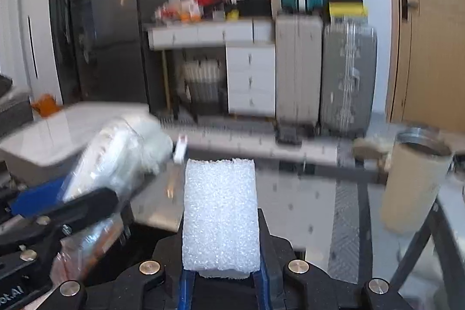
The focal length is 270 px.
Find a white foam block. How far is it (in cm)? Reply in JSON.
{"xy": [220, 218], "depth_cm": 8.3}
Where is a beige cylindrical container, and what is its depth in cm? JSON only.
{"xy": [422, 157], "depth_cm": 23.1}
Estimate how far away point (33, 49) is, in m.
2.450
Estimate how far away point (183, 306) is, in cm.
6.7
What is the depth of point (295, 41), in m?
1.475
